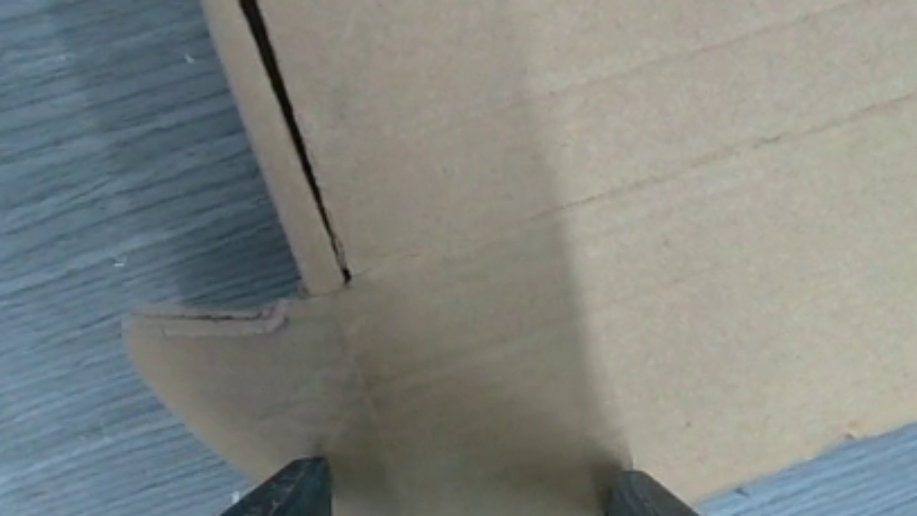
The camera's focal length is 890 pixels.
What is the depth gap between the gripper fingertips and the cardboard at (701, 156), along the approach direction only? 0.040m.
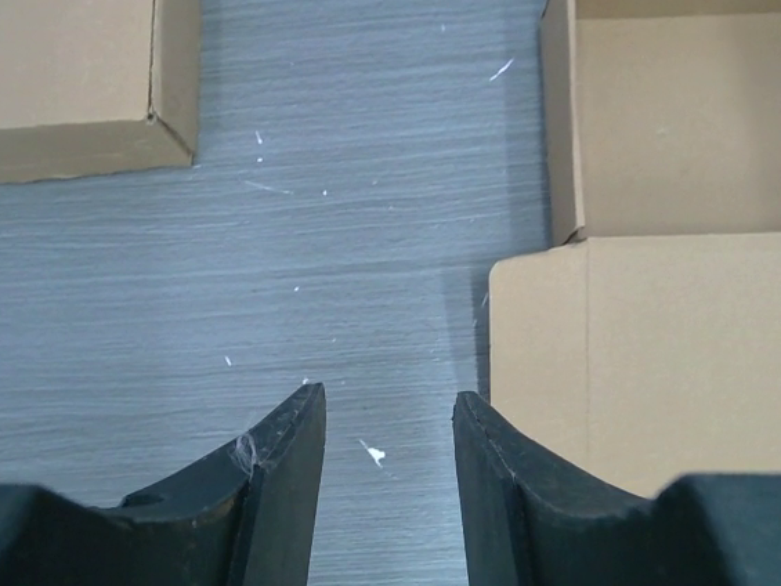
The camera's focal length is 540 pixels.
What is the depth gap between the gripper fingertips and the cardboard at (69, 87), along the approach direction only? 0.255m.
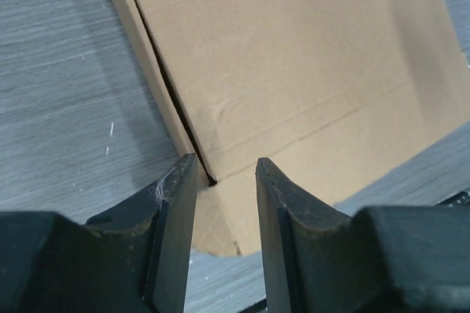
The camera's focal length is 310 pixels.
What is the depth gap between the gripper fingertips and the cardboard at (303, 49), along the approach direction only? 0.096m.
